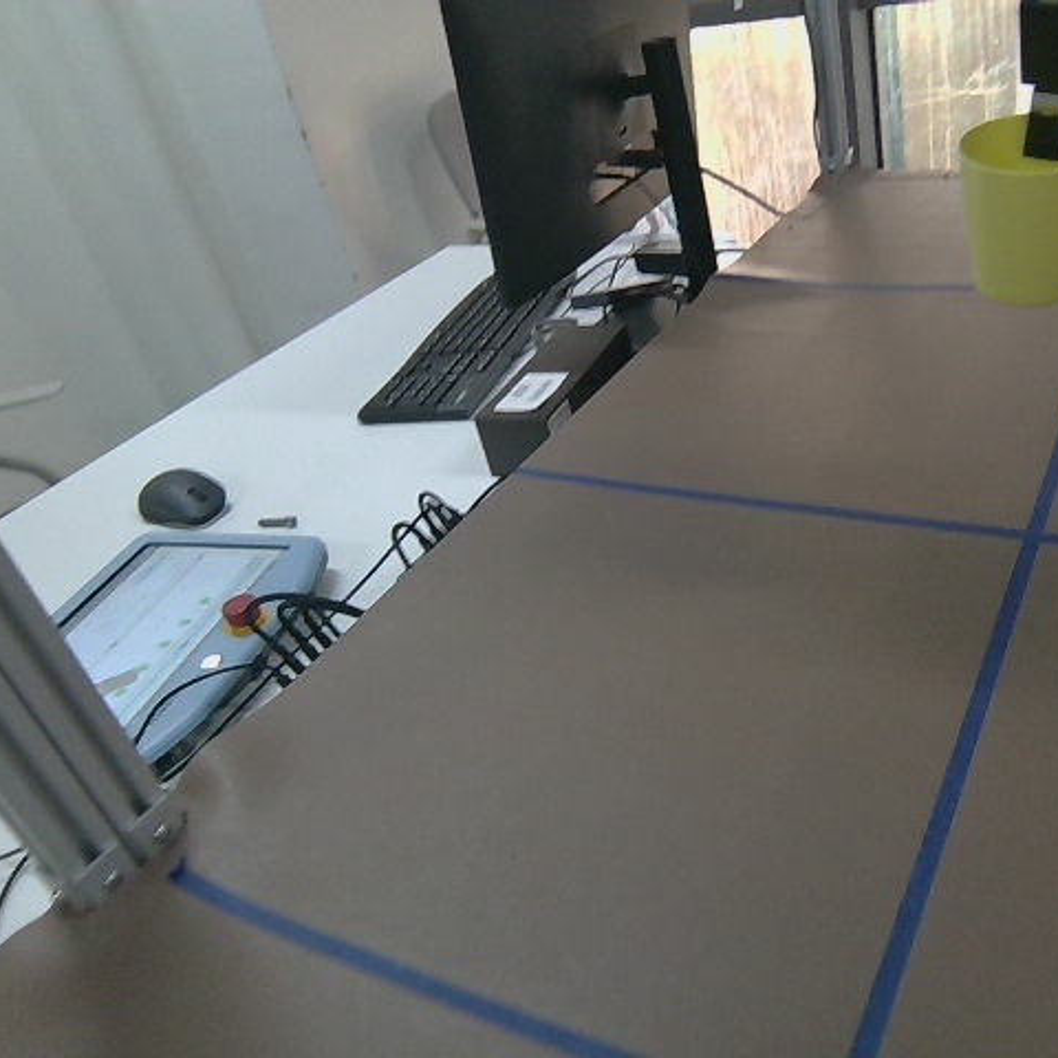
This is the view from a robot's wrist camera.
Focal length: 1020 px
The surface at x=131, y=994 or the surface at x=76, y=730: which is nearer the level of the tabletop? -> The surface at x=131, y=994.
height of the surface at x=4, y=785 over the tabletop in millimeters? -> 90 mm.
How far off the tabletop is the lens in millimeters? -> 411 mm.
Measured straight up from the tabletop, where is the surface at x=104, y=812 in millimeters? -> 41 mm.
